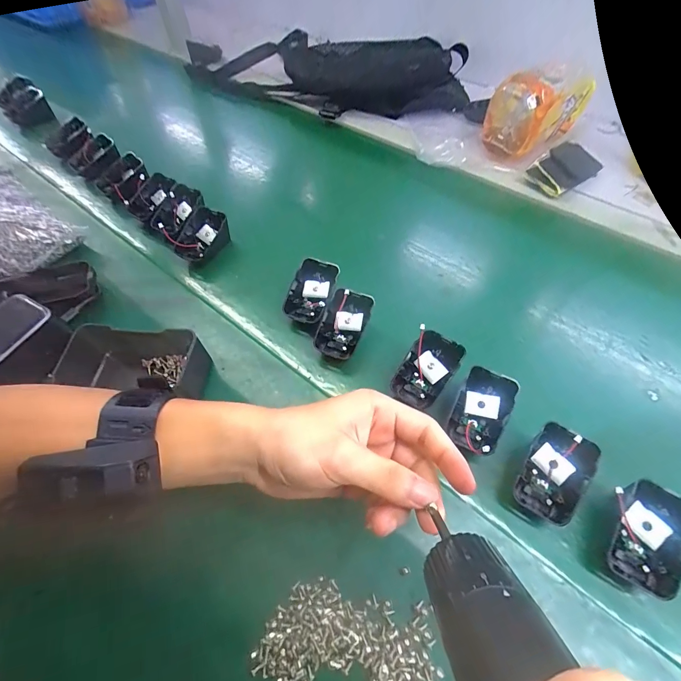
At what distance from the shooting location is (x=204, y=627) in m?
0.255

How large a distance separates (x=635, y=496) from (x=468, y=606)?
8.73 inches

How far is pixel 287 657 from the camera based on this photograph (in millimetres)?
235

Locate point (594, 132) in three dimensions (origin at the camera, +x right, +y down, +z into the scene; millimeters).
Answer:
(395, -325, 559)

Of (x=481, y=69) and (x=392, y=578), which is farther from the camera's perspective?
(x=481, y=69)

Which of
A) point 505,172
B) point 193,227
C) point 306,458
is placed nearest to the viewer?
point 306,458

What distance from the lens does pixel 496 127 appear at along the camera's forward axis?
0.520m

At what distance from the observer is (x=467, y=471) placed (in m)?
0.206

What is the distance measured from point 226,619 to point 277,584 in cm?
4.1

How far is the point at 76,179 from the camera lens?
1.775 ft

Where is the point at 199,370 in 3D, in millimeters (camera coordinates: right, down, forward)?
(-144, 31, 365)

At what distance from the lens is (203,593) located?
26.3 cm

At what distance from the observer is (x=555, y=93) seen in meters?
0.465

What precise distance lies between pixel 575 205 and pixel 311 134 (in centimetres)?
48.2

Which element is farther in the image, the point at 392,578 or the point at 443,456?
the point at 392,578

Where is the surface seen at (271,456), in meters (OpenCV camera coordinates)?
(-0.039, 0.066, 0.205)

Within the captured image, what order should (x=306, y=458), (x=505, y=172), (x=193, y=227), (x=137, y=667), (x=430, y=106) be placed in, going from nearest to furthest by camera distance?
(x=306, y=458), (x=137, y=667), (x=193, y=227), (x=505, y=172), (x=430, y=106)

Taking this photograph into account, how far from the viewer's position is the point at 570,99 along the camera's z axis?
49.6cm

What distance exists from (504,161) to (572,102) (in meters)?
0.111

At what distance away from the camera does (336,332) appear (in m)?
0.367

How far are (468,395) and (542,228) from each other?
347 mm

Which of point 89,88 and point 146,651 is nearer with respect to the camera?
point 146,651

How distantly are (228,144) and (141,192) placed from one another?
0.313 m
